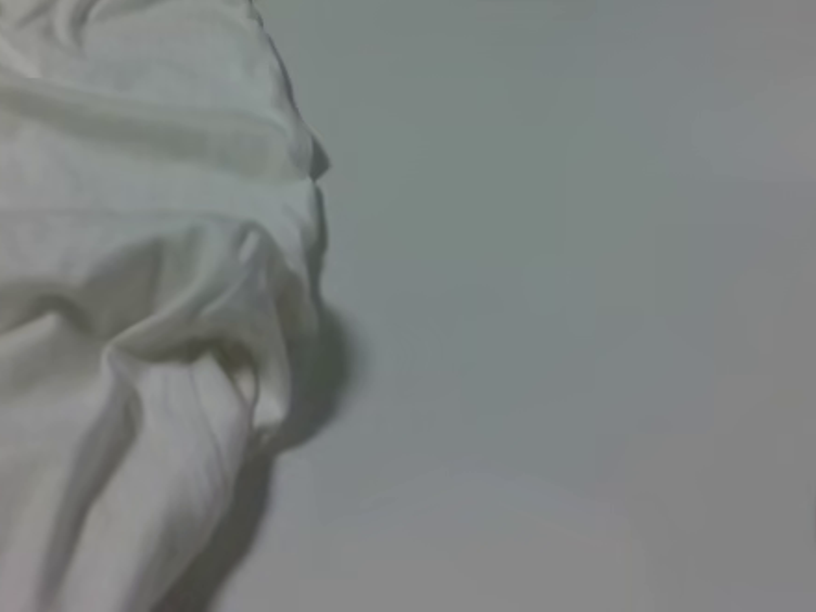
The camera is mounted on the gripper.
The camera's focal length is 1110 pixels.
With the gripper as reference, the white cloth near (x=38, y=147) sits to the left.
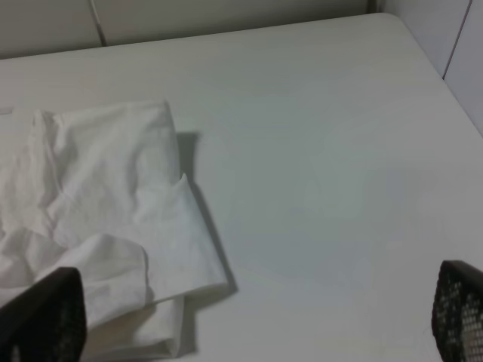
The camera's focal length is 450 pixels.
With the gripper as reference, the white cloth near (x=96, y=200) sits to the left.
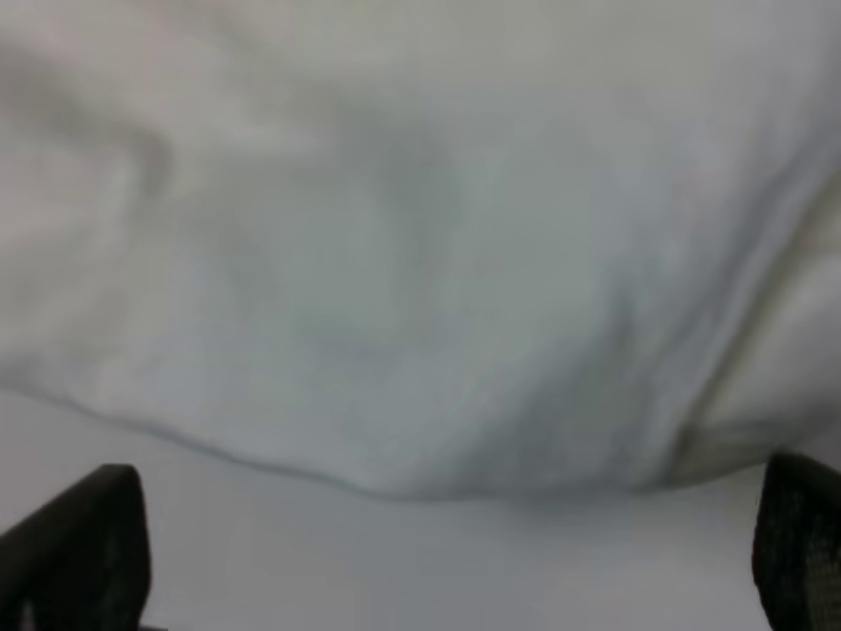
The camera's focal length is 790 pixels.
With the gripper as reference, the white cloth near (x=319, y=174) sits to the left.
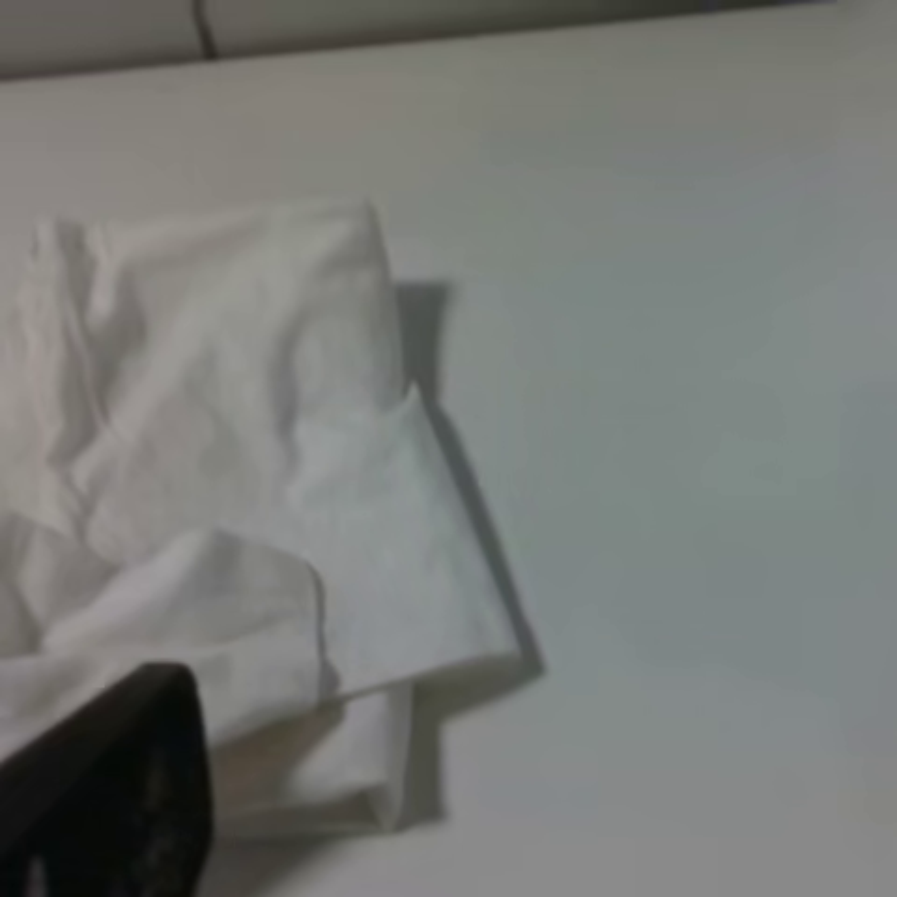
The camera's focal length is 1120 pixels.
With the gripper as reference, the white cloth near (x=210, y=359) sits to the left.
